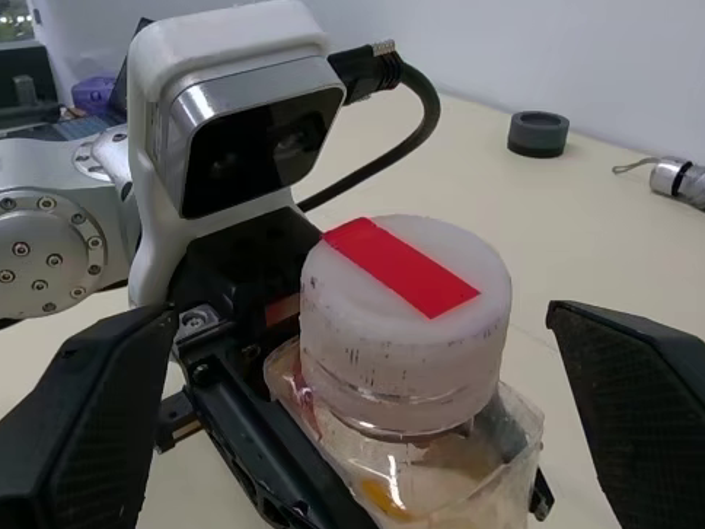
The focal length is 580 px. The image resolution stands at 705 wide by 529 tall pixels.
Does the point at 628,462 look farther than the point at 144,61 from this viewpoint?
No

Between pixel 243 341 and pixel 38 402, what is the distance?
0.094 m

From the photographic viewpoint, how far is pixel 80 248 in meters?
0.210

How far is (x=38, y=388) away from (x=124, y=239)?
6.33 inches

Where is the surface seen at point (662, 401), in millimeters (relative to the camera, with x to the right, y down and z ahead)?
(39, 17, 76)

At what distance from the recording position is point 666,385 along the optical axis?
0.246 feet

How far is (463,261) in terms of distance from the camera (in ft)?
0.390

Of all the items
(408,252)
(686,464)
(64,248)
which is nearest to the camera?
(686,464)

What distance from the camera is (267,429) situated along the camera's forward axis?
134 mm

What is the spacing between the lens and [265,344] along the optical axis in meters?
0.160

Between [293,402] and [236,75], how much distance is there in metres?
0.077

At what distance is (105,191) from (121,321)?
139 mm

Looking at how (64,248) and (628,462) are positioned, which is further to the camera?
(64,248)

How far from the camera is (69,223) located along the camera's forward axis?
7.98 inches

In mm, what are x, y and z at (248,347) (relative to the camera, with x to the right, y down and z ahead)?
(-29, 23, 158)

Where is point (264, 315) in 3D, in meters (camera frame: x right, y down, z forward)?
(-0.025, 0.014, 0.160)

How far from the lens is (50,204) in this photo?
0.198 meters

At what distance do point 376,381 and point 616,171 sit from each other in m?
0.614

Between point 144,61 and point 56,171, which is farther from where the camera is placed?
point 56,171

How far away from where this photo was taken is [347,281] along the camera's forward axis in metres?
0.115

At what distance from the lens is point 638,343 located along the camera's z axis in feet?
0.267

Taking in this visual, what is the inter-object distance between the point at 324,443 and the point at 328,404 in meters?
0.011

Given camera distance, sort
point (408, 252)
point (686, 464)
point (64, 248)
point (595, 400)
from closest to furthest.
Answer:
point (686, 464)
point (595, 400)
point (408, 252)
point (64, 248)
